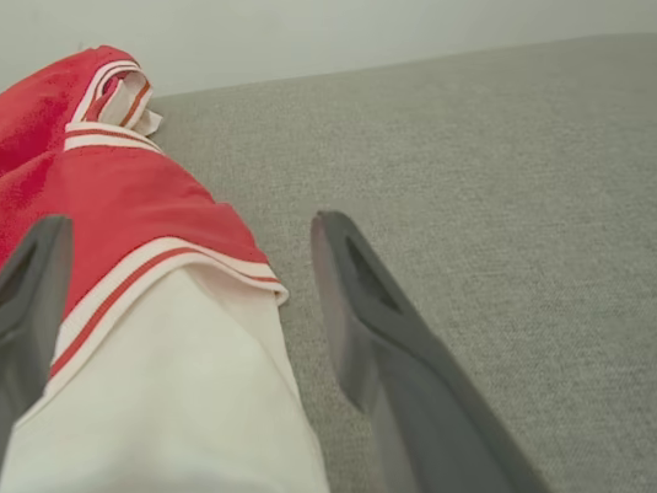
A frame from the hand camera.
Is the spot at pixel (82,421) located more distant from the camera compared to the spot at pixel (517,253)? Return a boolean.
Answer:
false
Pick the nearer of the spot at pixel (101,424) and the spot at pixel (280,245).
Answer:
the spot at pixel (101,424)
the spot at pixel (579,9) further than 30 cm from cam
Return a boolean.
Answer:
true
